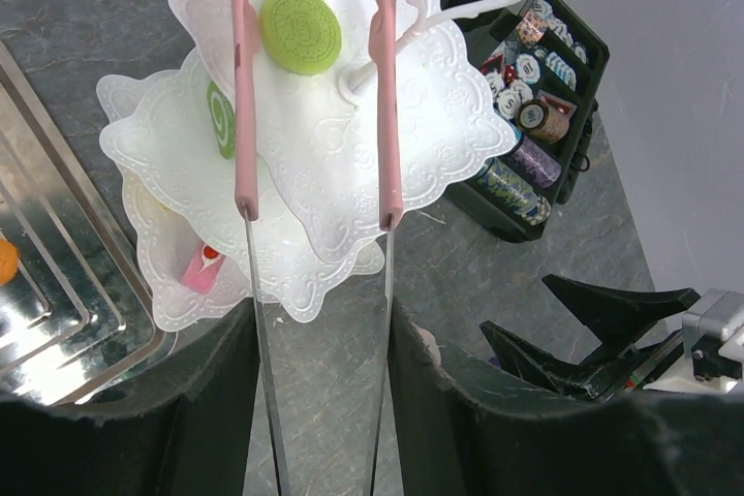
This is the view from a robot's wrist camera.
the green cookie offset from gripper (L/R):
left 11 millimetres
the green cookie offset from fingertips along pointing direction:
145 millimetres
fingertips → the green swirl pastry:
216 millimetres
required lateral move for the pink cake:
left
